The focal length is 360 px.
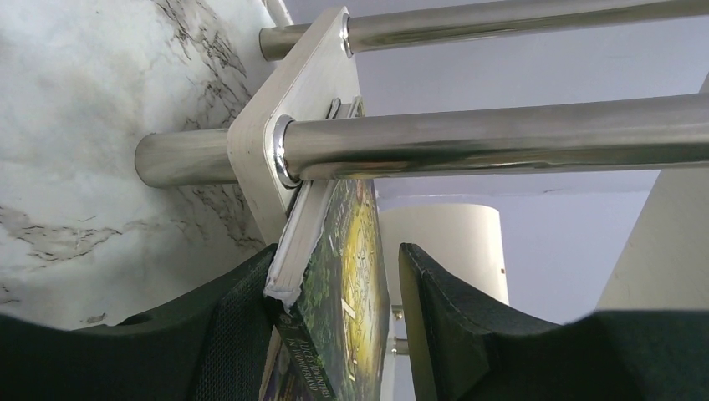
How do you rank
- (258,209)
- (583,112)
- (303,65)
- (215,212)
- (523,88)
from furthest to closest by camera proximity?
1. (523,88)
2. (215,212)
3. (303,65)
4. (258,209)
5. (583,112)

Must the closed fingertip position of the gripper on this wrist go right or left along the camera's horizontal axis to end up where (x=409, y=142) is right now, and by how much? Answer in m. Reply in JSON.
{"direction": "right", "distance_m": 0.026}

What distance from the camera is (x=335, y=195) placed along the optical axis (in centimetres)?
16.5

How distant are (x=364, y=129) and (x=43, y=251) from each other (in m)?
0.12

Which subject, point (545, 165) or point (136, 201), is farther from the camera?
point (136, 201)

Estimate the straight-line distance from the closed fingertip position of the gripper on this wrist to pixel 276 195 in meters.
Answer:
0.03

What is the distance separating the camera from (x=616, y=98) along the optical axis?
449 millimetres

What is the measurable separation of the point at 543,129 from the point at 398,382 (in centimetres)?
81.5

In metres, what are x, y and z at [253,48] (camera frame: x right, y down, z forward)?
(-0.076, -0.114, 0.263)

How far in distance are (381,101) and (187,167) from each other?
374 millimetres

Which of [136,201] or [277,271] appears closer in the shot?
[277,271]

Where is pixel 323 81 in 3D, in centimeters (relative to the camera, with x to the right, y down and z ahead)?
(-2.0, -7.1, 20.8)

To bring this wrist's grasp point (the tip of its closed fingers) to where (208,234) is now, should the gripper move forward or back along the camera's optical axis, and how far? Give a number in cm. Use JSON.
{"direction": "forward", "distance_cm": 5.6}

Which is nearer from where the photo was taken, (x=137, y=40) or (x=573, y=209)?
(x=137, y=40)

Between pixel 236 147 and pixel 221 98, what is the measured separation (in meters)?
0.11

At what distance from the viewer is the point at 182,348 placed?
6.4 centimetres

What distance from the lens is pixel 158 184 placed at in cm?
16.1

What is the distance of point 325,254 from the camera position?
0.15 meters

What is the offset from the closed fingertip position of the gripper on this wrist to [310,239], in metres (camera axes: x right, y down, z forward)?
(-0.011, -0.006, -0.011)

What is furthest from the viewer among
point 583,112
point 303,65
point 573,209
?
point 573,209

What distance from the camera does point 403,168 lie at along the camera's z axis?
0.14 metres

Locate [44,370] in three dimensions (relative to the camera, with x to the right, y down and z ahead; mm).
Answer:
(-35, 18, 40)

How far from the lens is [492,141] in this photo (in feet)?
0.42

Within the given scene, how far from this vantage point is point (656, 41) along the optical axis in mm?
366

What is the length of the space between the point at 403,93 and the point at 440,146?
364mm

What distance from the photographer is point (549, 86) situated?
441mm

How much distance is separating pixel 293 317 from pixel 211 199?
115 millimetres
